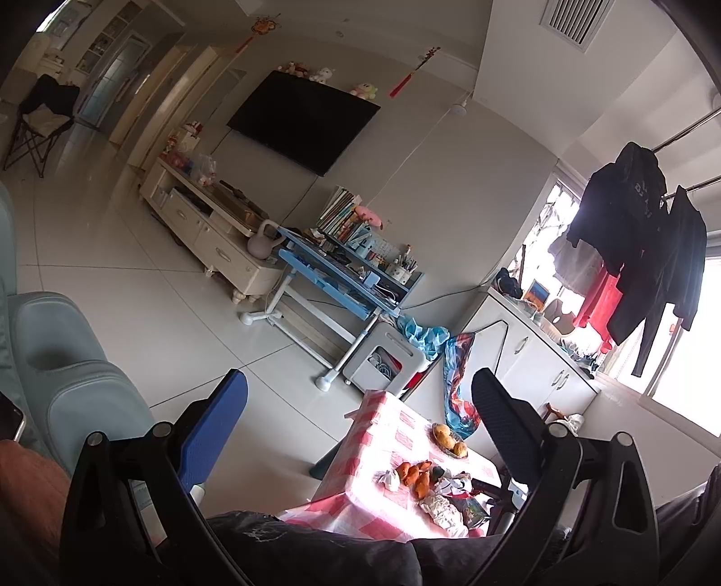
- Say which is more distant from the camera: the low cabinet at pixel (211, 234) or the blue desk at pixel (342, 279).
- The low cabinet lies farther out.
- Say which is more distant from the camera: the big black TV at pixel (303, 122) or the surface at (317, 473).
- The big black TV at pixel (303, 122) lies farther out.
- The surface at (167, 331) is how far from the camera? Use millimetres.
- Approximately 954 mm.
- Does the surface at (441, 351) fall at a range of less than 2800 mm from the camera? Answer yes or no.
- Yes
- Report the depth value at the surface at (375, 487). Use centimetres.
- The depth is 38.8 cm.
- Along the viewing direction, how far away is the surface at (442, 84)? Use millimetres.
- Approximately 1645 mm.
